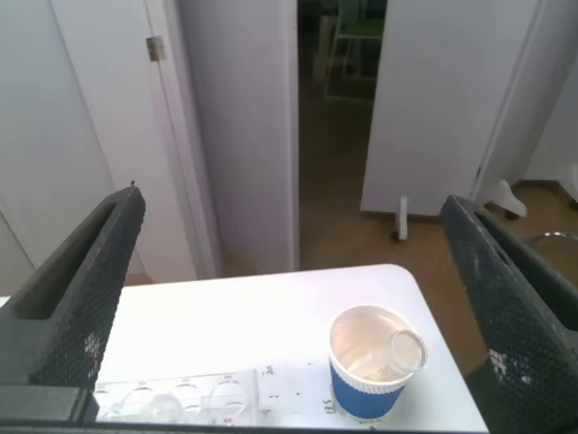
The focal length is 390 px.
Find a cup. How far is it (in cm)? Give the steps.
Pixel: (378, 355)
Endpoints: (335, 399), (399, 315)
Span in pixels = sqrt((399 - 335)^2 + (399 - 315)^2) = 106 px
True span: about 9.5 cm
Depth = focal length * true span / span in pixels = 390 * 9.5 / 106 = 35.0 cm
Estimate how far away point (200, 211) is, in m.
1.005
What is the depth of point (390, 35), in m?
1.151
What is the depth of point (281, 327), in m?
0.443
